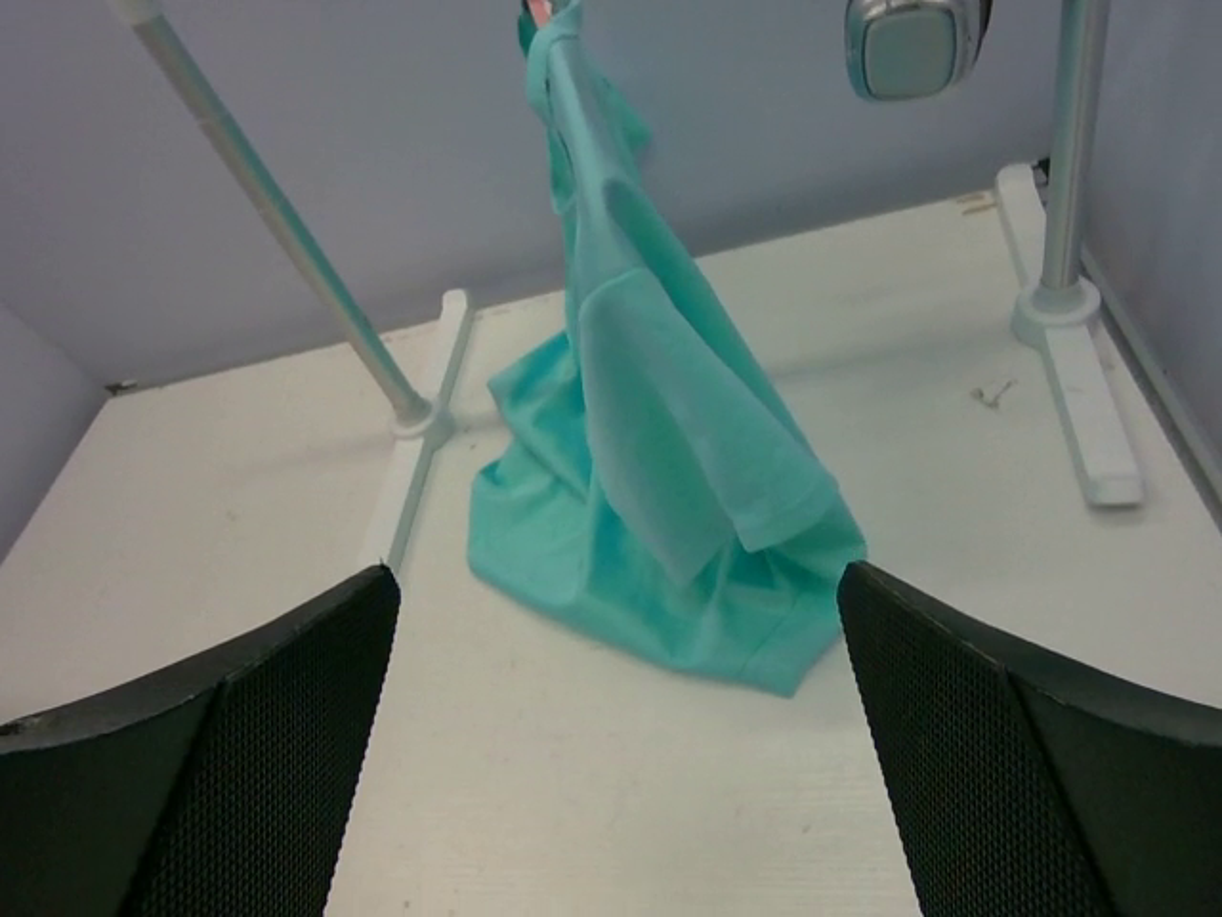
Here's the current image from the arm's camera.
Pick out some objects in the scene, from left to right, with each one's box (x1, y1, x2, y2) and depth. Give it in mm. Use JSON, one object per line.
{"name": "white metal stand", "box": [111, 0, 441, 437], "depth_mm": 700}
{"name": "white metal stand", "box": [997, 0, 1144, 506], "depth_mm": 561}

